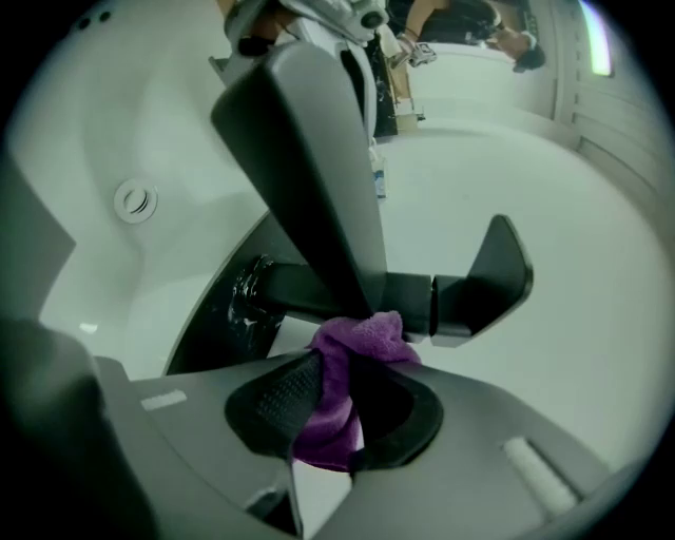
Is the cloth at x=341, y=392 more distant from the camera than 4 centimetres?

yes

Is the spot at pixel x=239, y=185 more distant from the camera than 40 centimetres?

no

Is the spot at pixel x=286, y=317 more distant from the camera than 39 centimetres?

no

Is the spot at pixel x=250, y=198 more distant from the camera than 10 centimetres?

yes

